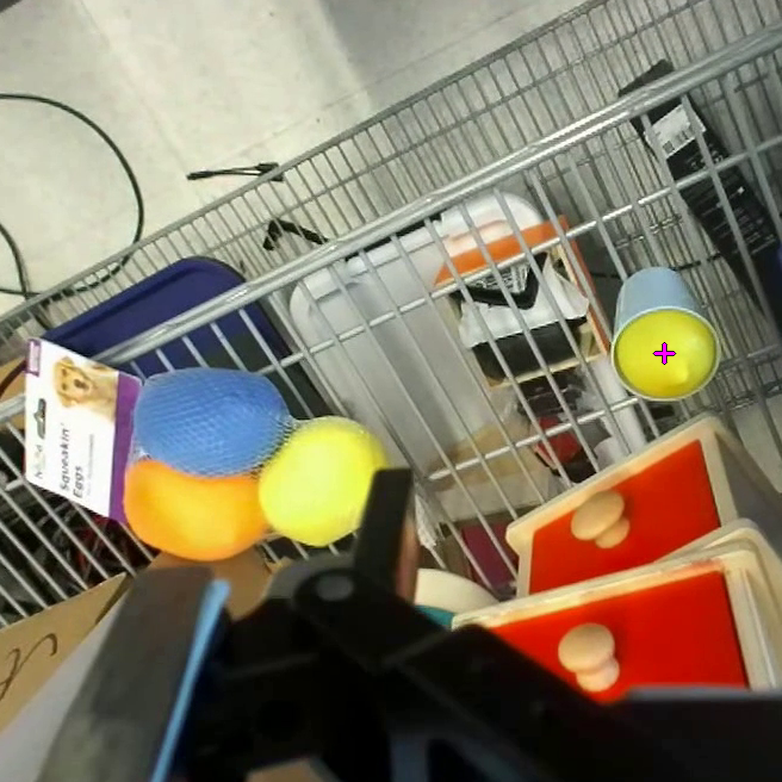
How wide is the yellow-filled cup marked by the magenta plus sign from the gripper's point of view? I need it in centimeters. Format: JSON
{"value_cm": 4.6}
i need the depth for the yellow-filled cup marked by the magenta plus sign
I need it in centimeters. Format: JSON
{"value_cm": 39.1}
